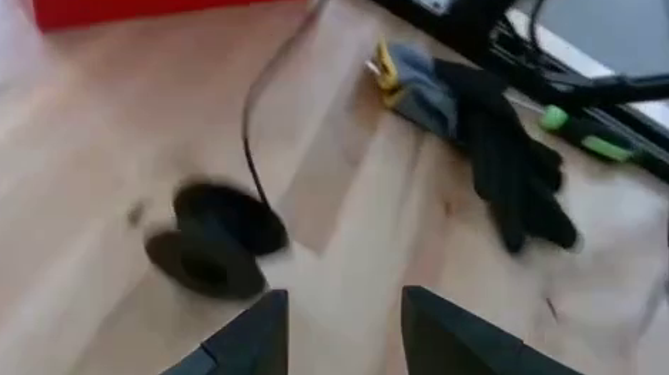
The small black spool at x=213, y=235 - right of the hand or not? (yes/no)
No.
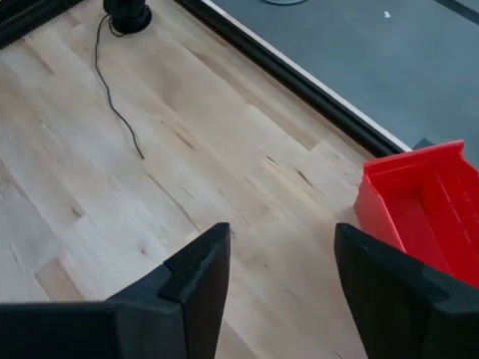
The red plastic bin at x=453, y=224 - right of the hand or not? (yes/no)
Yes.
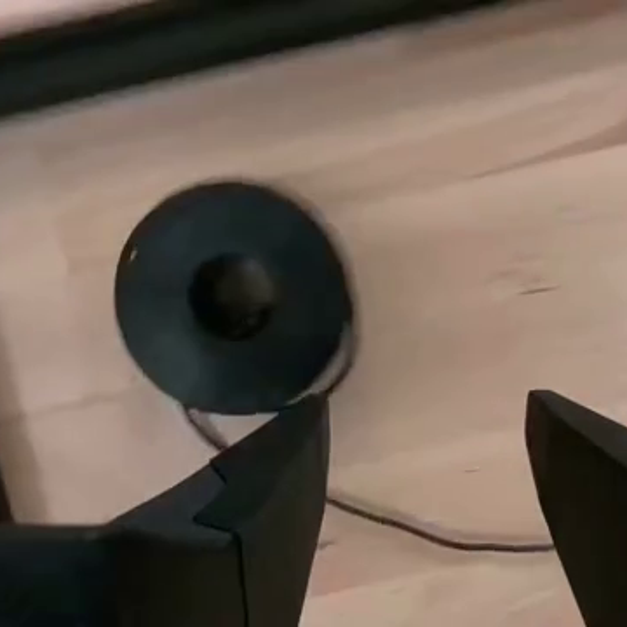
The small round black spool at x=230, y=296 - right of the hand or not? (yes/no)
No.
